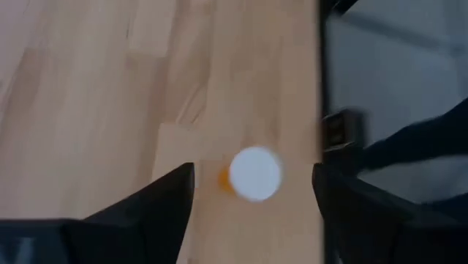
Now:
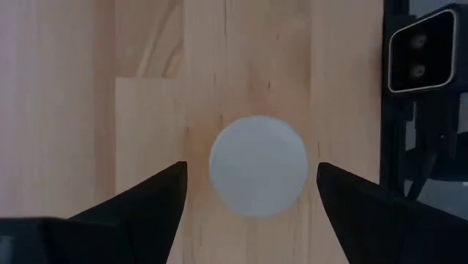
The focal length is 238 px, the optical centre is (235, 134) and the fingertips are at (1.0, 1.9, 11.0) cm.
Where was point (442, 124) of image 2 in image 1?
[351, 169]
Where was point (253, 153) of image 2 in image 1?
[254, 169]
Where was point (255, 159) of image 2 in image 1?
[255, 173]
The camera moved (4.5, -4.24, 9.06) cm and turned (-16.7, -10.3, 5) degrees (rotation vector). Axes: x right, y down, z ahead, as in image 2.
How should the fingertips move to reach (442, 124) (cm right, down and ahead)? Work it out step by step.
Same point in image 1: (351, 169)
Lens distortion: small
Corrected for the turn = (351, 169) rotated by (16.7, 10.3, -5) degrees = (411, 85)
Parallax in y = 85 − 124 = -39 px
Pixels from centre = 85 − 134 = -49 px
Depth = (focal length × move down − pixels from centre × move ahead) / parallax = (238 × (-4.24) − (-49) × 9.06) / (-39) = (-1009.12 − (-443.94)) / (-39) = -565.18 / (-39) = 14.5 cm
Right of the camera ≈ 12.8 cm
Down from the camera ≈ -0.6 cm
From the fingertips = (right, down, depth) − fingertips = (12.8, -0.6, 14.5) − (1.0, 1.9, 11.0) = (11.8, -2.5, 3.5) cm
Between the fingers? no
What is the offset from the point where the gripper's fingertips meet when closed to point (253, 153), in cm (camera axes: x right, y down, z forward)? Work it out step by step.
Same point in image 1: (254, 169)
Lens distortion: small
Corrected for the turn = (254, 169) rotated by (16.7, 10.3, -5) degrees = (298, 95)
Parallax in y = 95 − 153 = -58 px
Pixels from centre = 95 − 134 = -39 px
Depth = (focal length × move down − pixels from centre × move ahead) / parallax = (238 × (-4.24) − (-39) × 9.06) / (-58) = (-1009.12 − (-353.34)) / (-58) = -655.78 / (-58) = 11.3 cm
Right of the camera = (x − centre x) × depth / focal length = (253 − 235) × 11.3 / 238 = 0.9 cm
Down from the camera = (y − centre y) × depth / focal length = (153 − 134) × 11.3 / 238 = 0.9 cm
From the fingertips = (right, down, depth) − fingertips = (0.9, 0.9, 11.3) − (1.0, 1.9, 11.0) = (-0.1, -1.0, 0.3) cm
Between the fingers? maybe
